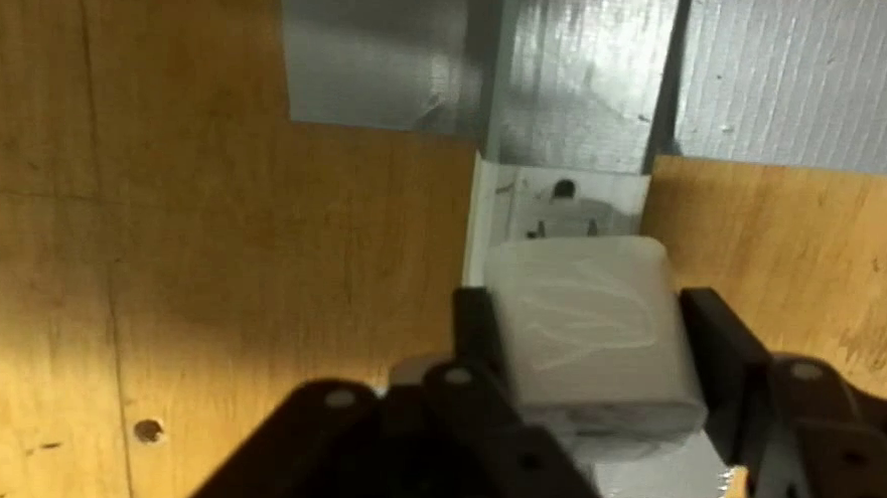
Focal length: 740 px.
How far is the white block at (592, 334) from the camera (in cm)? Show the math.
True span ≈ 5.2 cm
Edge pixels: (569, 236), (622, 461)
Apparent span = √((622 − 569)² + (461 − 236)²) = 231 px
Depth = focal length × true span ÷ apparent span = 740 × 5.2 ÷ 231 = 16.7 cm
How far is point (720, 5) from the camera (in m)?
0.195
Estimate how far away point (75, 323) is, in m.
0.229
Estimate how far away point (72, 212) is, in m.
0.214
